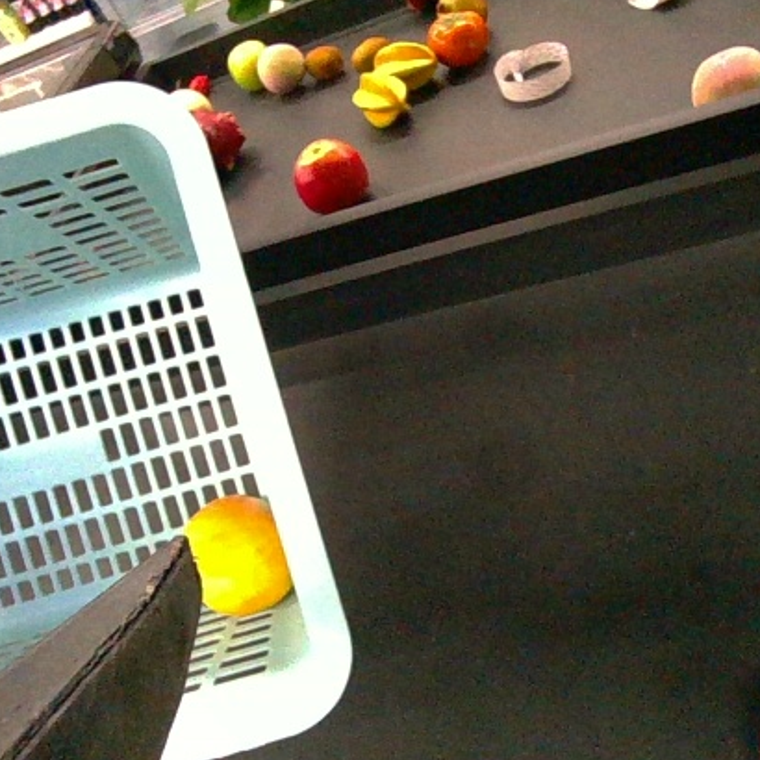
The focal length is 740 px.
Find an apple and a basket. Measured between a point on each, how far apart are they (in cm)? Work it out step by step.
Apple: pixel (329, 175), depth ~ 93.4 cm
Basket: pixel (52, 399), depth ~ 50.1 cm
Difference in the image plane ~ 30.9 cm
Depth difference = 93.4 - 50.1 = 43.3 cm
Distance = sqrt(difference in the image plane**2 + depth difference**2) = sqrt(30.9**2 + 43.3**2) = 53.2 cm
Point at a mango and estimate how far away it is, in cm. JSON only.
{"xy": [238, 553], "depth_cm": 40.4}
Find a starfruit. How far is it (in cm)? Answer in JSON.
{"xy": [380, 99], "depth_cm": 104.6}
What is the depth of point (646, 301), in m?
0.679
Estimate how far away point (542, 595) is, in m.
0.543
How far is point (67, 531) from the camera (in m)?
0.510
